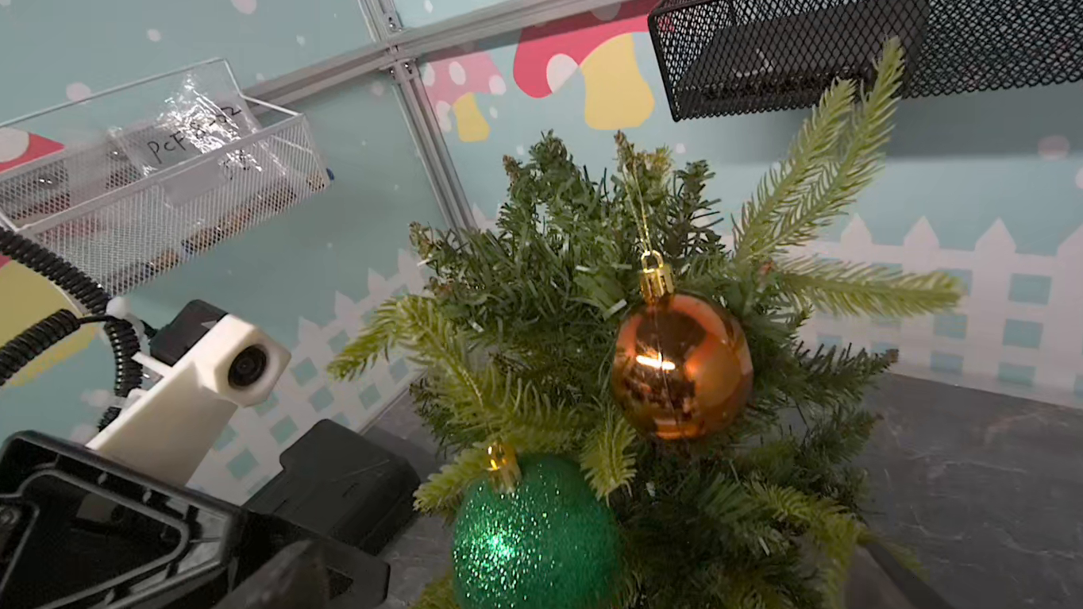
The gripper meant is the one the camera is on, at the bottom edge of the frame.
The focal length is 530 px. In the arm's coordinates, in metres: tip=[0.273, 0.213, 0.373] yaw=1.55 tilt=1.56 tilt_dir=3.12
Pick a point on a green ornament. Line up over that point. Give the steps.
Green ornament: at (533, 538)
Spot straight below the gripper: below the picture
Offset right in the picture ≈ -0.031 m
Offset up in the picture ≈ 0.052 m
Picture right, in the arm's axes = (cos(yaw), sin(yaw)) = (cos(1.55), sin(1.55)) = (0.021, 1.000)
Picture up, in the arm's axes = (-sin(yaw), cos(yaw)) = (-1.000, 0.021)
Move = offset right × picture right + offset up × picture up = -0.031 × (0.021, 1.000) + 0.052 × (-1.000, 0.021) = (-0.053, -0.030) m
Target = tip + move = (0.273, 0.213) + (-0.053, -0.030) = (0.220, 0.183) m
Length of the move = √((-0.053)² + (-0.030)²) = 0.061 m
Lined up to begin with (within 0.02 m)? 0.061 ≥ 0.02, so no
